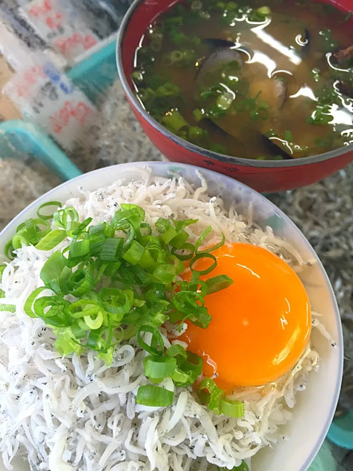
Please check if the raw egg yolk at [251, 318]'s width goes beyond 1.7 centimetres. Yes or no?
yes
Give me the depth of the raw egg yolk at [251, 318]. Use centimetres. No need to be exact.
Looks like 18 centimetres.
